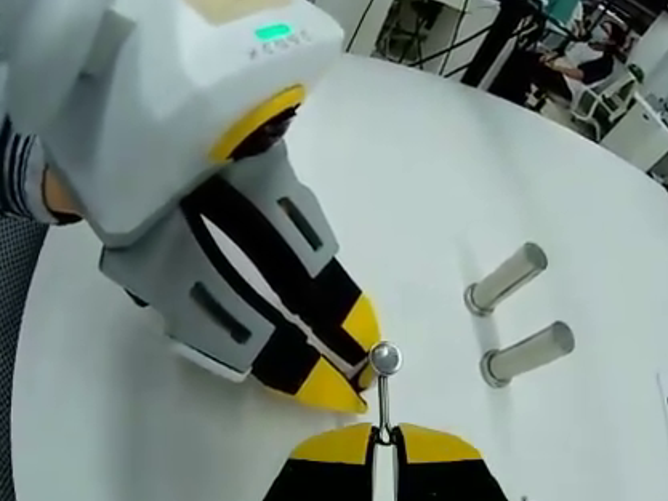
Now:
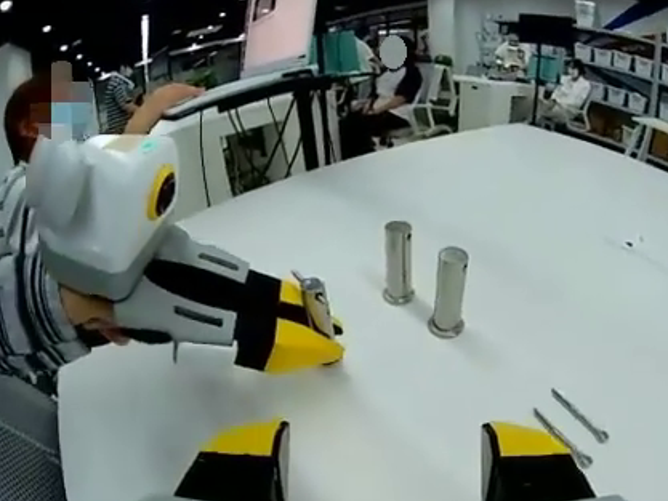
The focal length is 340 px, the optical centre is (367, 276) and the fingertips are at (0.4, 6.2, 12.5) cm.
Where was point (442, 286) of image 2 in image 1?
[530, 347]
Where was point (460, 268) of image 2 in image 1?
[560, 347]
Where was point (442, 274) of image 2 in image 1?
[541, 341]
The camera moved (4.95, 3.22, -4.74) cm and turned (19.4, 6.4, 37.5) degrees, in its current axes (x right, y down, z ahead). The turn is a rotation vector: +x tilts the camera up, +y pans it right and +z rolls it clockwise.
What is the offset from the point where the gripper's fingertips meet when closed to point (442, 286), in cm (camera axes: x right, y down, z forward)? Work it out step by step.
In image 1: (530, 347)
Lens distortion: too large to triangulate
Depth ≈ 21.9 cm
Right of the camera = (x - centre x) · depth / focal length = (442 - 367) · 21.9 / 340 = 4.8 cm
Down from the camera = (y - centre y) · depth / focal length = (286 - 276) · 21.9 / 340 = 0.6 cm
From the fingertips = (right, down, depth) - fingertips = (4.8, 0.6, 21.9) - (0.4, 6.2, 12.5) = (4.4, -5.6, 9.4) cm
Between the fingers? no
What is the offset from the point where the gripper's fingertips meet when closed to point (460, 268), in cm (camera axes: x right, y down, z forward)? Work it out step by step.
In image 1: (560, 347)
Lens distortion: too large to triangulate
Depth ≈ 20.7 cm
Right of the camera = (x - centre x) · depth / focal length = (460 - 367) · 20.7 / 340 = 5.7 cm
Down from the camera = (y - centre y) · depth / focal length = (268 - 276) · 20.7 / 340 = -0.5 cm
From the fingertips = (right, down, depth) - fingertips = (5.7, -0.5, 20.7) - (0.4, 6.2, 12.5) = (5.3, -6.7, 8.2) cm
Between the fingers? no
